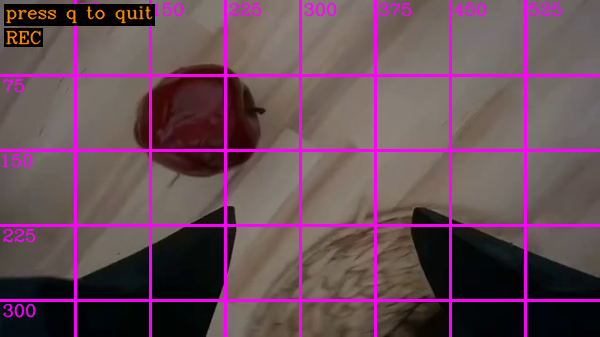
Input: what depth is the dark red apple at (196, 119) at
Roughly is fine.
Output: Approximately 8 inches.
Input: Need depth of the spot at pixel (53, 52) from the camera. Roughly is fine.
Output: Approximately 9 inches.
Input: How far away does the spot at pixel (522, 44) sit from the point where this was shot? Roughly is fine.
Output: Approximately 11 inches.
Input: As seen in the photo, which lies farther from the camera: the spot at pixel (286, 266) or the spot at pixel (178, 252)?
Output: The spot at pixel (286, 266).
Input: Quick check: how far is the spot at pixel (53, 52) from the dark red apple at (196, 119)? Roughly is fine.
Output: Approximately 6 inches.
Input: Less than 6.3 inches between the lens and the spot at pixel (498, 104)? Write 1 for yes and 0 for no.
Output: 0
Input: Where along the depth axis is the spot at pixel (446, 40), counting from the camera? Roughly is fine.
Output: Approximately 11 inches.
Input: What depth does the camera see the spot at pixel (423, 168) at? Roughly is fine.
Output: Approximately 12 inches.
